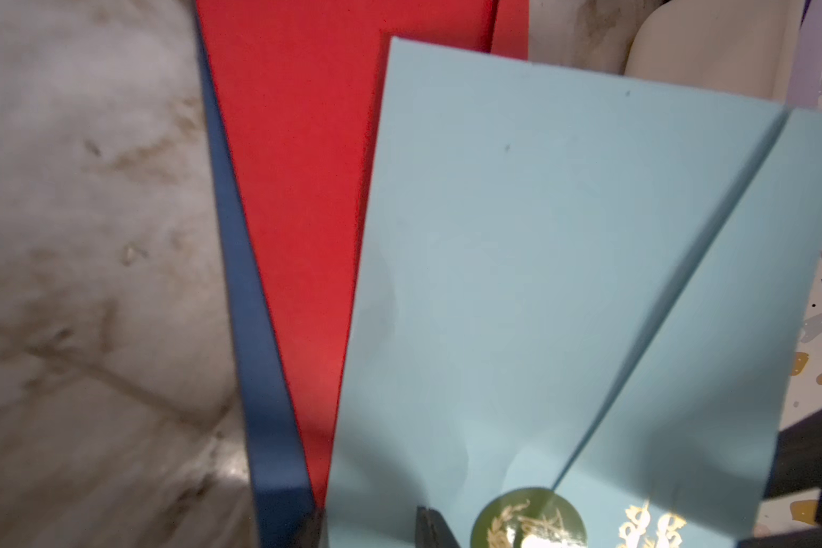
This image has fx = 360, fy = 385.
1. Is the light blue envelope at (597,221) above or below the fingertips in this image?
above
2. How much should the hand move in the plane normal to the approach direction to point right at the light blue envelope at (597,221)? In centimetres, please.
5.4 right, then 7.0 up
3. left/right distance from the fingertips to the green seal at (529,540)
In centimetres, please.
4.1 right
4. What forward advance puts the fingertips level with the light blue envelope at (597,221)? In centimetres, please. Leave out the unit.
2.5
